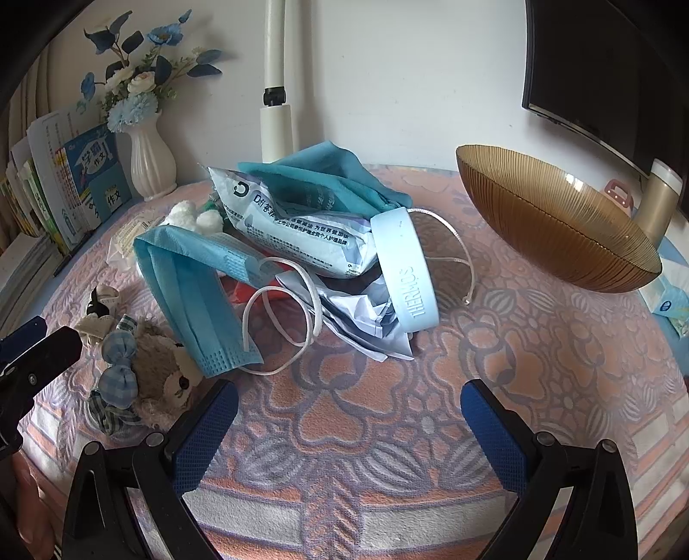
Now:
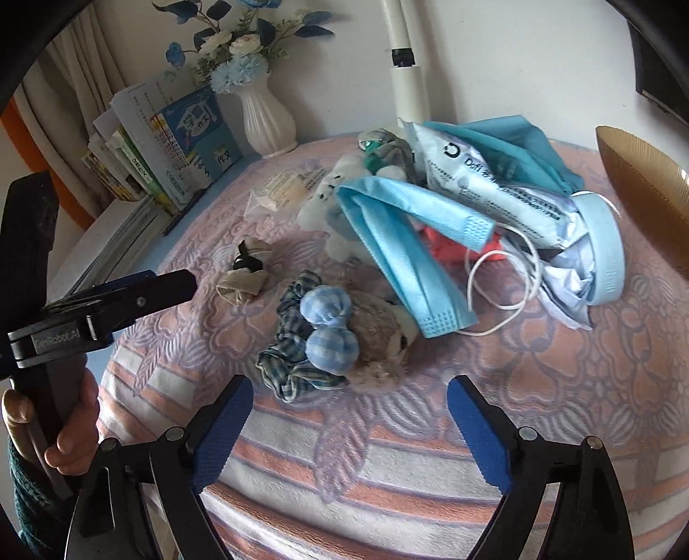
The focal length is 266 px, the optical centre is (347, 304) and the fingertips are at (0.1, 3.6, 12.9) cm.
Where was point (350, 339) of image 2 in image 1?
[129, 378]
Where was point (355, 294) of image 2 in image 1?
[146, 337]
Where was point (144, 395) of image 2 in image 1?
[29, 432]
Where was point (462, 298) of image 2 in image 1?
[240, 338]
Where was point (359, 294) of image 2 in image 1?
[150, 337]
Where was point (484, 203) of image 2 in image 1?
[268, 239]
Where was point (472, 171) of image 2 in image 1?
[258, 207]
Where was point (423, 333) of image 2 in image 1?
[204, 373]
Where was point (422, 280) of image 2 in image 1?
[193, 323]
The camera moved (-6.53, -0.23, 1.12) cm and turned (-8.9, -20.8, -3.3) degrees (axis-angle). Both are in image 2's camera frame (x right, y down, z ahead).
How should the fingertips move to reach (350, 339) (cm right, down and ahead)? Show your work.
In image 1: (129, 378)
Lens distortion: too large to triangulate
Depth by eye ≈ 11.2 cm
Right of the camera = (x - centre x) * depth / focal length = (350 - 347) * 11.2 / 266 = 0.1 cm
Down from the camera = (y - centre y) * depth / focal length = (339 - 304) * 11.2 / 266 = 1.5 cm
Offset = (right, down, depth) - fingertips = (0.1, 1.5, 11.2) - (0.1, 3.6, 12.9) = (0.0, -2.1, -1.7) cm
Between the fingers? no
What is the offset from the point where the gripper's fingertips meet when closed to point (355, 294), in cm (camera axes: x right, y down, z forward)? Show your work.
In image 1: (146, 337)
Lens distortion: too large to triangulate
Depth by eye ≈ 13.2 cm
Right of the camera = (x - centre x) * depth / focal length = (355 - 347) * 13.2 / 266 = 0.4 cm
Down from the camera = (y - centre y) * depth / focal length = (294 - 304) * 13.2 / 266 = -0.5 cm
Offset = (right, down, depth) - fingertips = (0.4, -0.5, 13.2) - (0.1, 3.6, 12.9) = (0.3, -4.1, 0.3) cm
Between the fingers? no
